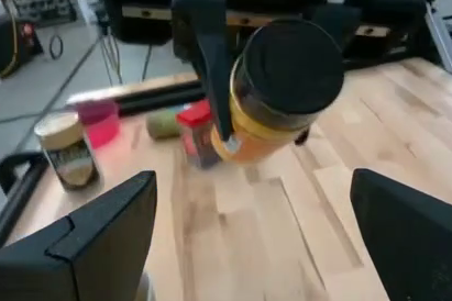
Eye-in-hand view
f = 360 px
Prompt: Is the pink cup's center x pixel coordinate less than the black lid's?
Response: Yes

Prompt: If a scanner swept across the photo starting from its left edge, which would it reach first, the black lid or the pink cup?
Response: The pink cup

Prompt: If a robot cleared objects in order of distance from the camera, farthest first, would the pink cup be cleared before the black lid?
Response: Yes

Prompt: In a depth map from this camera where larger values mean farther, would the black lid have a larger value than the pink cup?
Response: No

